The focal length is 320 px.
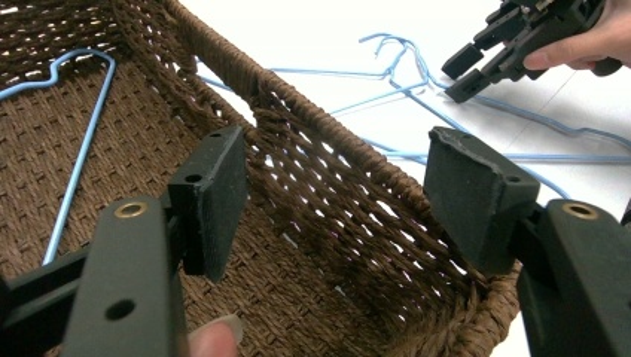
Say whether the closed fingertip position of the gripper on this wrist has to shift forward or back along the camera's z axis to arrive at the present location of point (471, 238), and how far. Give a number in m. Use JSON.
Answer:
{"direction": "back", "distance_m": 0.019}

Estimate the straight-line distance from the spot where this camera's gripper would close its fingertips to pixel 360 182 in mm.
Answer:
47

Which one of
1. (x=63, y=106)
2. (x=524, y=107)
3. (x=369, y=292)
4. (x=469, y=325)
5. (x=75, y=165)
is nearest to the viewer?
(x=469, y=325)

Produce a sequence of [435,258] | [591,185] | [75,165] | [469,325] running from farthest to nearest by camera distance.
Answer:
[591,185] > [75,165] > [435,258] > [469,325]

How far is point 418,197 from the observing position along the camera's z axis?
129 millimetres

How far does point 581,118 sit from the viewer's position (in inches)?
14.29

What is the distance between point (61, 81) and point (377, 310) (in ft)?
1.11

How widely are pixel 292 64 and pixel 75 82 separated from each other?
0.698 ft

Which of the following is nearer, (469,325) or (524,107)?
(469,325)

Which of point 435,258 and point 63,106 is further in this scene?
point 63,106

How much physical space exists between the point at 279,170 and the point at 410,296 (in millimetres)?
102

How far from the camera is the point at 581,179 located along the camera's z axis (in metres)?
0.31

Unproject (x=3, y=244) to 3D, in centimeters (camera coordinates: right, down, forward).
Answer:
(-20.2, 4.3, 20.8)

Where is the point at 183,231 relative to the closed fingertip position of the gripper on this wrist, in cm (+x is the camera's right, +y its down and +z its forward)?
(-3.7, 1.8, -2.8)

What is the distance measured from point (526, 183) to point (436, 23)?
17.99 inches

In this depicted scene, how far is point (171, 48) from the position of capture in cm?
23.5

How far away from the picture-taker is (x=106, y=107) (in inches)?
11.31

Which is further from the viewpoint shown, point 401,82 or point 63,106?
point 401,82

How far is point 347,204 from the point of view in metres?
0.17

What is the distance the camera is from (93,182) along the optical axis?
242mm

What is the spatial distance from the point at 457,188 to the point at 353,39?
359 millimetres

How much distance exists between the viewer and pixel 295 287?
0.21m

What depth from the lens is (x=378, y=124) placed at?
32.1cm

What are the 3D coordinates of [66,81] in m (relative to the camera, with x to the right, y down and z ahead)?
(-0.233, -0.091, 0.299)

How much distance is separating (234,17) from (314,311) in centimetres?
36.6

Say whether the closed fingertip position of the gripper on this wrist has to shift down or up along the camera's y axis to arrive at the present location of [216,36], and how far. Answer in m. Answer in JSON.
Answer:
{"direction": "up", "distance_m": 0.079}

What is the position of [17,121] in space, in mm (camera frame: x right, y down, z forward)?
(-248, -48, 267)
